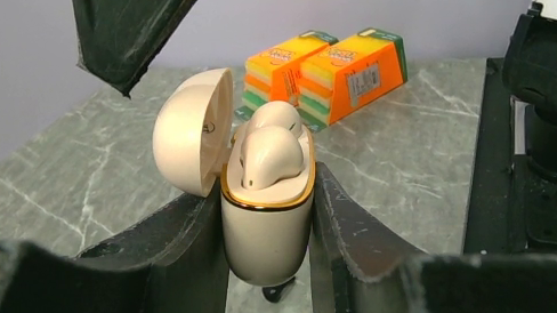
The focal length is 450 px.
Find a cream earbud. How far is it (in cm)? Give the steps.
Position in the image: (272, 154)
Edge pixels: (241, 158), (302, 155)
Size in pixels = sqrt((302 - 241)^2 + (158 - 155)^2) = 61 px
Real size: about 1.5 cm
Depth = focal length * real size / size in pixels = 450 * 1.5 / 61 = 11.1 cm
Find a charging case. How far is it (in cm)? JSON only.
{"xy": [266, 223], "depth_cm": 10.3}
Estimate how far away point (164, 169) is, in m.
0.10
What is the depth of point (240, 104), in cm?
68.3
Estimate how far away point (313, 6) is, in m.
0.74
